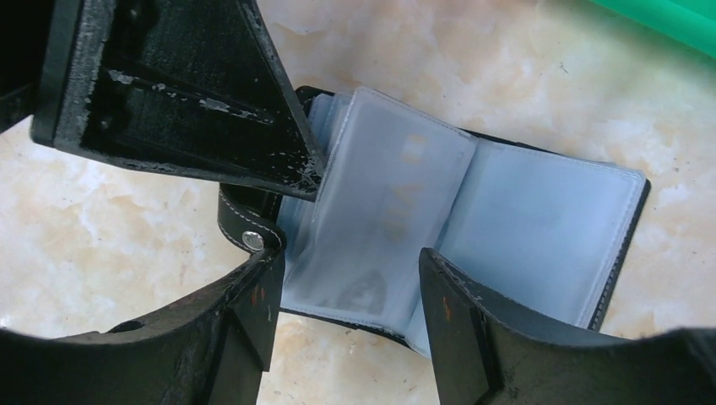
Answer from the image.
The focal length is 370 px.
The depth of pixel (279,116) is 0.119 meters.
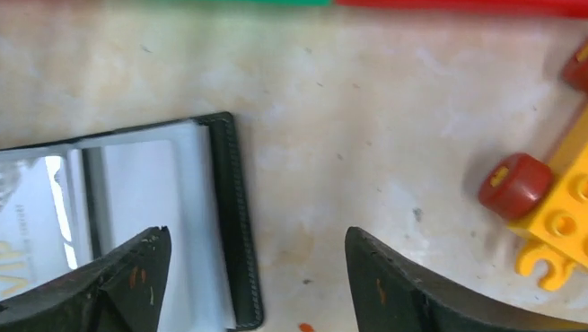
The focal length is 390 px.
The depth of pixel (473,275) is 0.181 meters.
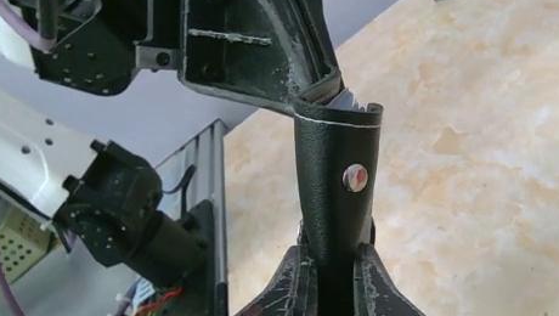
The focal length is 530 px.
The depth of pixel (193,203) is 0.679 meters.
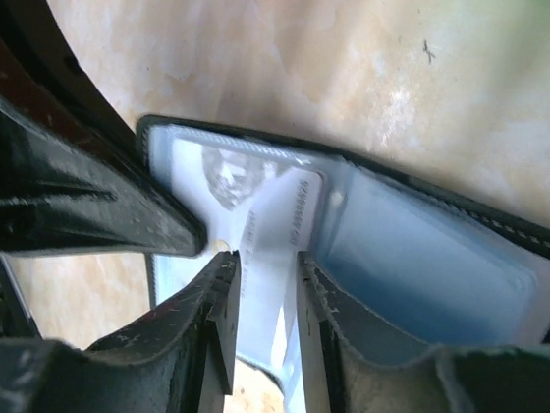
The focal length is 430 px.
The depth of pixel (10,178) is 0.155 meters.
